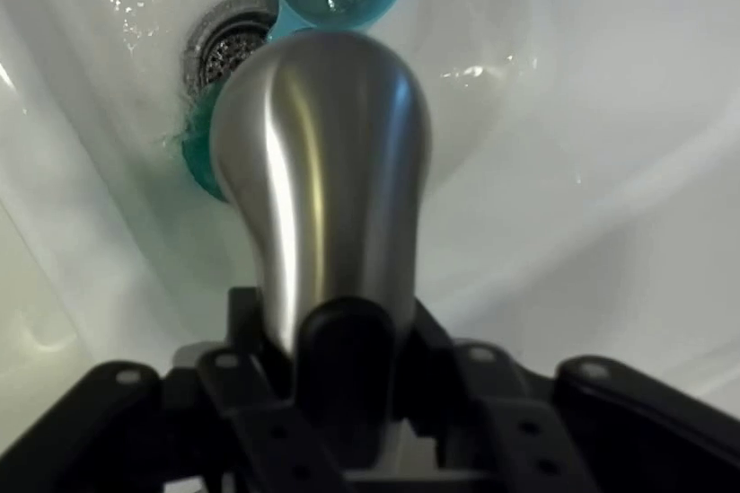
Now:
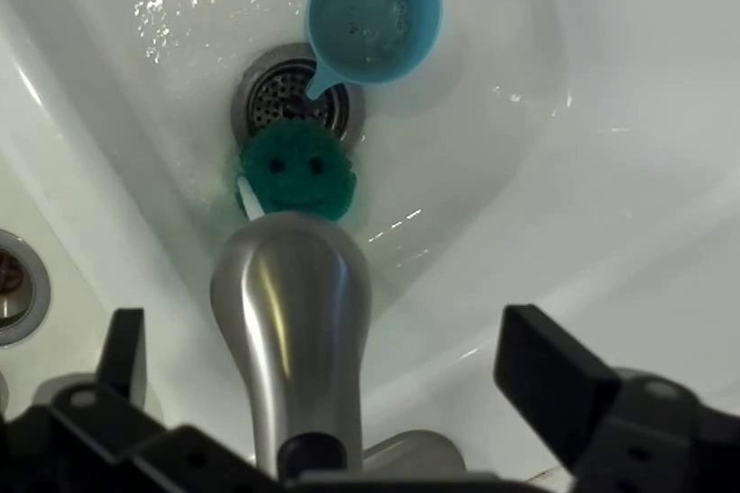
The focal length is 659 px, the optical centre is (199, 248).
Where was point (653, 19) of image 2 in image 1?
out of view
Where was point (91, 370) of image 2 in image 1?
[17, 355]
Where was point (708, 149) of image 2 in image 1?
[691, 94]
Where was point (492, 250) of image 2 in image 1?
[463, 213]
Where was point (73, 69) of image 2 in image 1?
out of view
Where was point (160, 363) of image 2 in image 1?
[99, 321]
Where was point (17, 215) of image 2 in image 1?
out of view
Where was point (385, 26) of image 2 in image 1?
out of view
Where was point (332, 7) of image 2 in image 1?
out of view
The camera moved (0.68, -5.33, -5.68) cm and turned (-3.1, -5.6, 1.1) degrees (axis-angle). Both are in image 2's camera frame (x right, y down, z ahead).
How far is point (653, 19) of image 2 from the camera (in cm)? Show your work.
Match in image 1: out of view, so can't triangulate
Estimated depth ≈ 43.6 cm
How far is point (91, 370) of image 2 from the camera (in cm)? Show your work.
Match in image 1: (17, 355)
Lens distortion: small
With the camera's turn undone = (17, 355) rotated by (3.1, 5.6, -1.1) degrees = (87, 320)
Shift in y = 320 − 370 = -50 px
Pixels from centre = 320 − 248 = 72 px
Depth = (focal length × move down − pixels from centre × move ahead) ÷ shift = (659 × (-5.33) − 72 × (-5.68)) ÷ (-50) = (-3512.47 − (-408.96)) ÷ (-50) = -3103.51 ÷ (-50) = 62.1 cm
